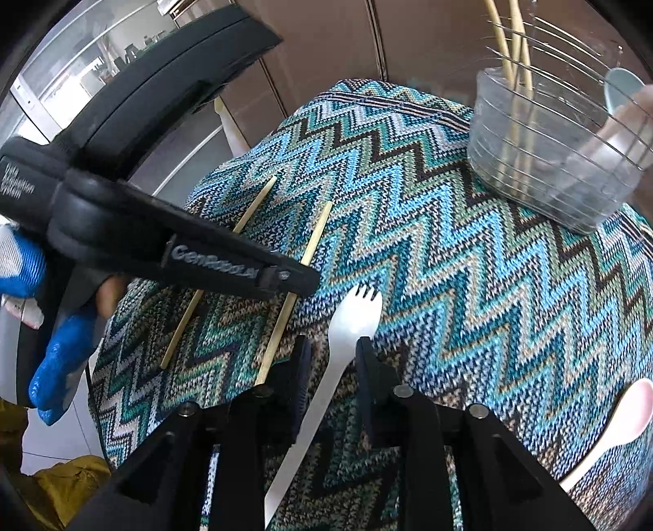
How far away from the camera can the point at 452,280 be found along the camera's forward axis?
147 millimetres

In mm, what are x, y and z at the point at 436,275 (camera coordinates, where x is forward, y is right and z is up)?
(151, 67, 1)

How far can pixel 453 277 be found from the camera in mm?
148

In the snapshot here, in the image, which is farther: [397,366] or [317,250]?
[317,250]

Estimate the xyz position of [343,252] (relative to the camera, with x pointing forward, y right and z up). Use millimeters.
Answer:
(173, 7, 18)

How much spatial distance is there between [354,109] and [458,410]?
29.4cm

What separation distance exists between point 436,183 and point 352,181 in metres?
0.069

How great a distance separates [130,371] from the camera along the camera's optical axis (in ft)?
0.584

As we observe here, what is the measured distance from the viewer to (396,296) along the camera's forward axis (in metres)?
0.153

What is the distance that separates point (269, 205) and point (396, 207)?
106 mm

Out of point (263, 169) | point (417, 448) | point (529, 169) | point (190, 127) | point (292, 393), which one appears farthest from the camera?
point (190, 127)

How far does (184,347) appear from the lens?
174 mm

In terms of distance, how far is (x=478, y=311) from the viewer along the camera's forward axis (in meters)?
0.135

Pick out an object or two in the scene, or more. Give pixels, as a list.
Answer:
- glass-fronted cabinet (78, 70)

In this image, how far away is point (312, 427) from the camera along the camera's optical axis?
0.432 ft

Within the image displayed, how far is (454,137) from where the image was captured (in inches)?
7.66

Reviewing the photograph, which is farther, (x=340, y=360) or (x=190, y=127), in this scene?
(x=190, y=127)

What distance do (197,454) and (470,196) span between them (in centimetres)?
22.0
